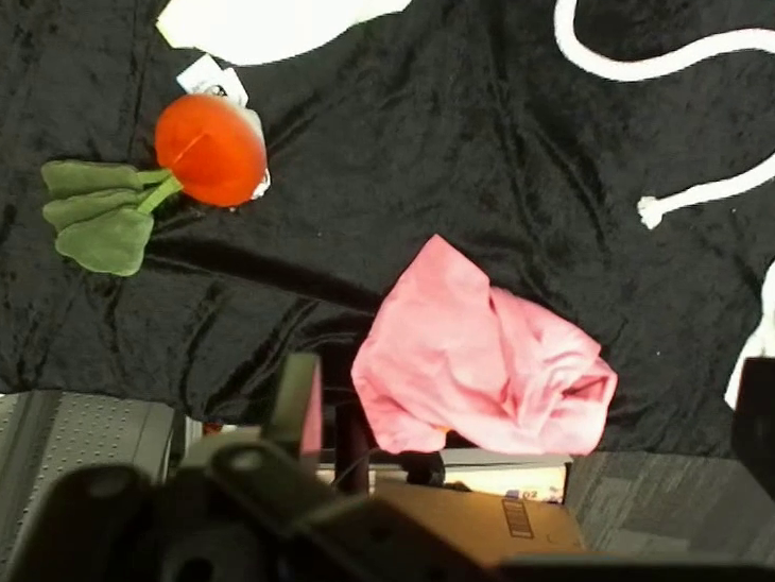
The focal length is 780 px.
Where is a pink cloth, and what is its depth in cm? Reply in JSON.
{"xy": [477, 364], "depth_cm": 68.1}
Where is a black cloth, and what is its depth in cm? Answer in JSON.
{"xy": [448, 134], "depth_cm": 61.9}
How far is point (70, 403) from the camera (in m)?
1.571
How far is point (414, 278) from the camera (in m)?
0.669
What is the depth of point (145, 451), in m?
1.513
